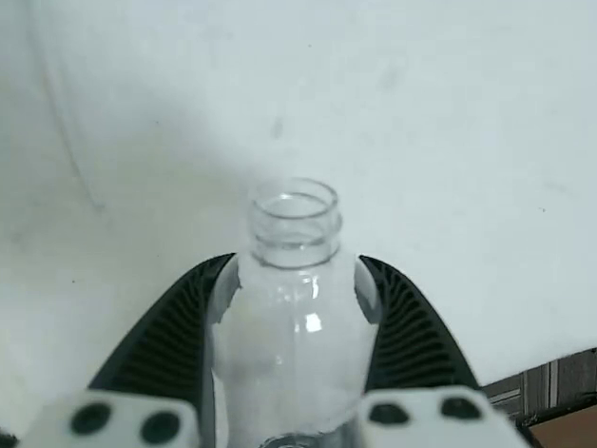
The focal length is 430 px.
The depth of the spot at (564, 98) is 15.7cm.
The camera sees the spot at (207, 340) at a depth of 10.2cm.
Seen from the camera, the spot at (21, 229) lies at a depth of 14.8cm.
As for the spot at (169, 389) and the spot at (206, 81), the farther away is the spot at (206, 81).
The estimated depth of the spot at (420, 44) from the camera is 14.5cm.
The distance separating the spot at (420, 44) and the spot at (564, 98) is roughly 6.0cm.
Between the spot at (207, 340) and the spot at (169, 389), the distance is 1.8cm.
